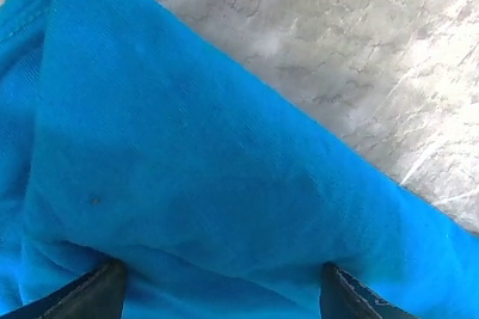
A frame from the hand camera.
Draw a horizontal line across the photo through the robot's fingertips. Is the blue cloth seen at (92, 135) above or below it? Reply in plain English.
In the photo, the blue cloth seen at (92, 135) is above the robot's fingertips.

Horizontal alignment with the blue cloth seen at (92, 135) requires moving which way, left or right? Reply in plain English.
I'm going with left.

